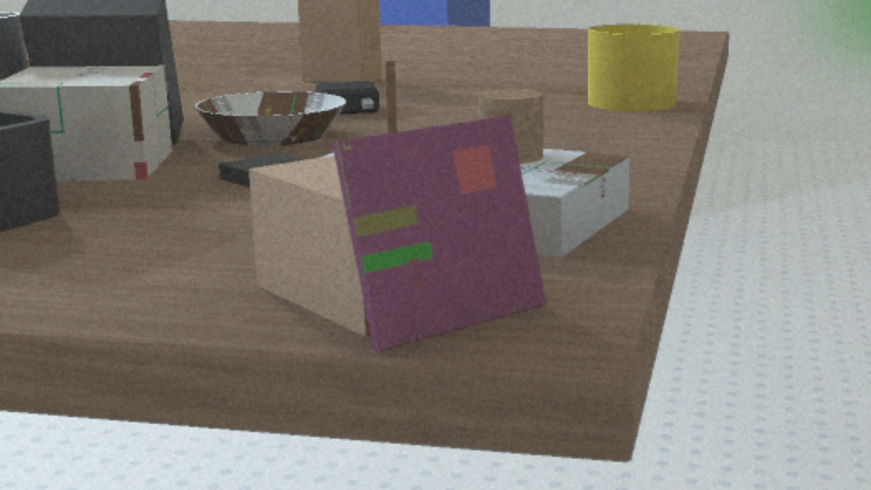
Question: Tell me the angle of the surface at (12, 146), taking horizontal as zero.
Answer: 90 deg

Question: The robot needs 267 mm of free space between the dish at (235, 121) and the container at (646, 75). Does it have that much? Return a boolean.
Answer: false

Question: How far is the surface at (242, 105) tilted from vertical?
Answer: 33 deg

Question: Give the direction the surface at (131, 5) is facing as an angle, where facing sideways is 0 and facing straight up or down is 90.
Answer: 71 deg

